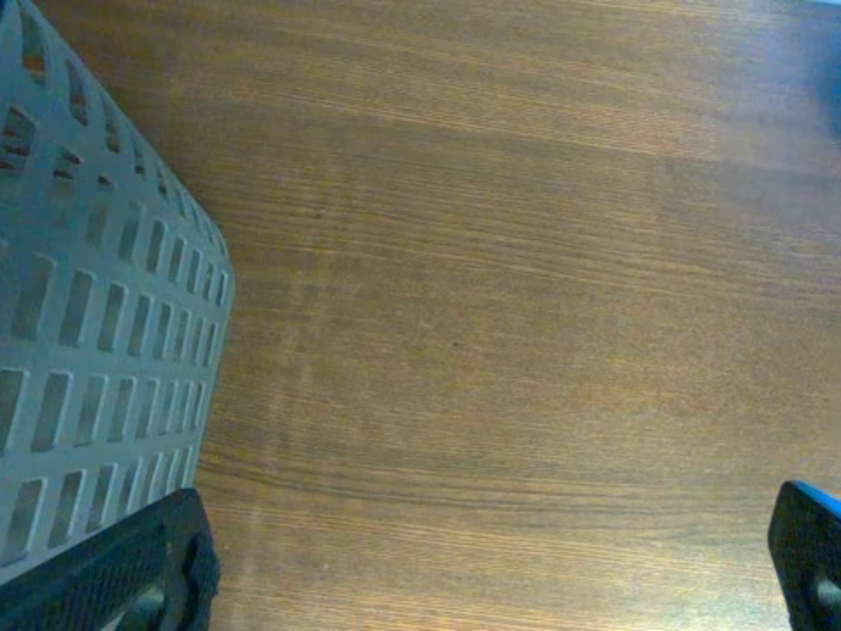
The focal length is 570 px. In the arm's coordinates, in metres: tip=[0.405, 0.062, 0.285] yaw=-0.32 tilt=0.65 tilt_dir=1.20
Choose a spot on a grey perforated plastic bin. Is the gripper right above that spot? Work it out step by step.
Grey perforated plastic bin: pixel (84, 281)
Spot straight below the gripper: (474, 449)
Error right in the picture: about -0.150 m
Error up in the picture: about 0.067 m
Picture right, in the arm's axes = (cos(yaw), sin(yaw)) = (cos(-0.32), sin(-0.32)) = (0.949, -0.315)
Picture up, in the arm's axes = (-sin(yaw), cos(yaw)) = (0.315, 0.949)
Move = error right * picture right + error up * picture up = -0.150 * (0.949, -0.315) + 0.067 * (0.315, 0.949) = (-0.121, 0.111) m
Goal = tip + move = (0.405, 0.062) + (-0.121, 0.111) = (0.284, 0.173) m
Distance to move = sqrt((-0.121)^2 + 0.111^2) = 0.164 m
Lined up (within 0.02 m)? 0.164 >= 0.02, so no
